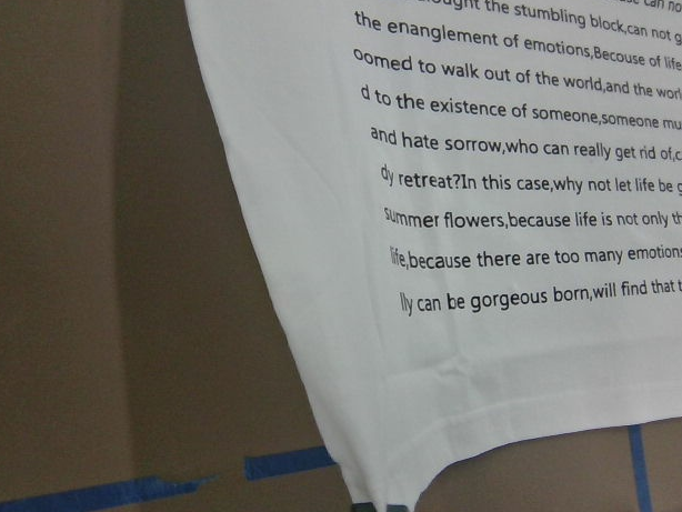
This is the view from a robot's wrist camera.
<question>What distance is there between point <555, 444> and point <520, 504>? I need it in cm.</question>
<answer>Roughly 3.8 centimetres.</answer>
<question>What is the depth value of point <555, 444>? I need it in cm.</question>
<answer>Roughly 28.2 centimetres.</answer>
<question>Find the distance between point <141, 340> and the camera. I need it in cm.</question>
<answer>Roughly 22.8 centimetres.</answer>
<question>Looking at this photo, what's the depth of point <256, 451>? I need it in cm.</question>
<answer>Roughly 23.5 centimetres.</answer>
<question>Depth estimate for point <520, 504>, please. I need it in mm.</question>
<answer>Roughly 271 millimetres.</answer>
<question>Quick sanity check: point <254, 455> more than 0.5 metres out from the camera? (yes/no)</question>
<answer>No.</answer>
